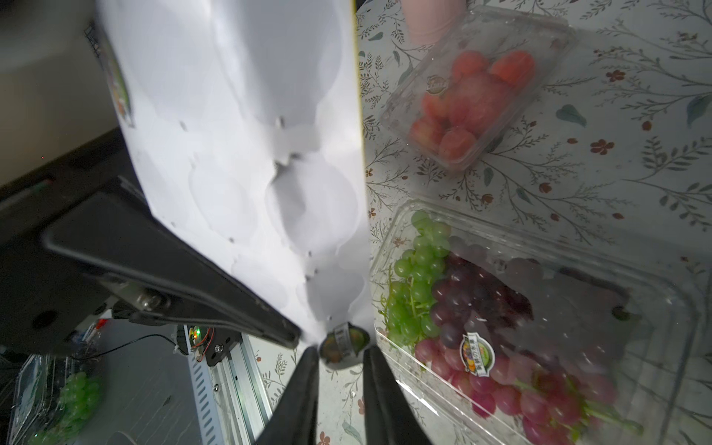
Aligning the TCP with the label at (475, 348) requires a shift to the right.
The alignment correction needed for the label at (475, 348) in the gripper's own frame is 0.088 m right and 0.061 m down.
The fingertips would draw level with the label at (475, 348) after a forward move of 0.052 m.
